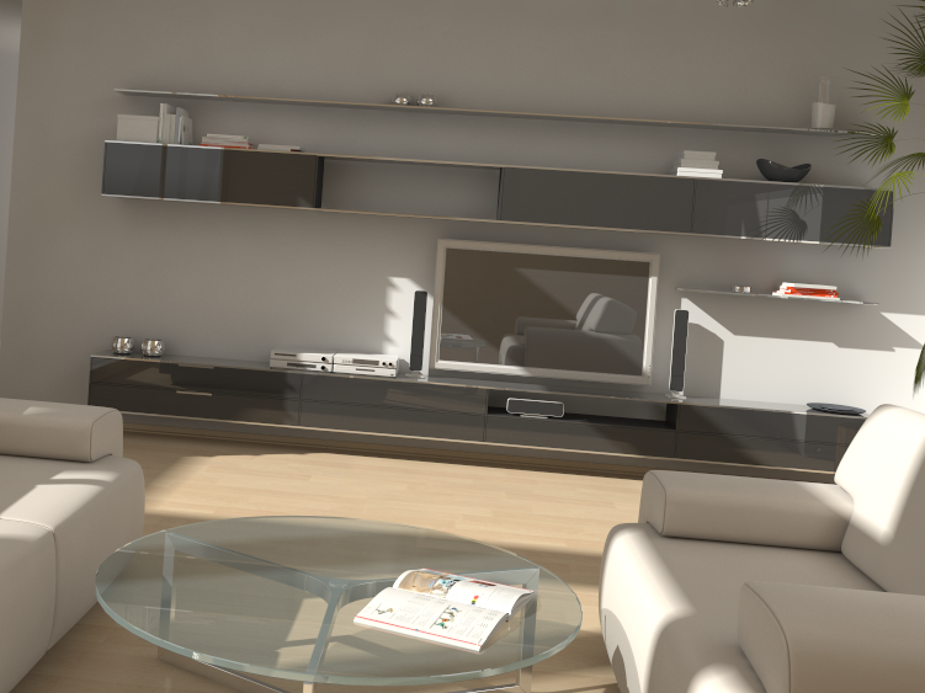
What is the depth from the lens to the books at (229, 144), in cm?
615.2
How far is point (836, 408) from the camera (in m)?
5.85
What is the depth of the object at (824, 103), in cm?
591.5
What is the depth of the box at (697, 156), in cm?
594.2
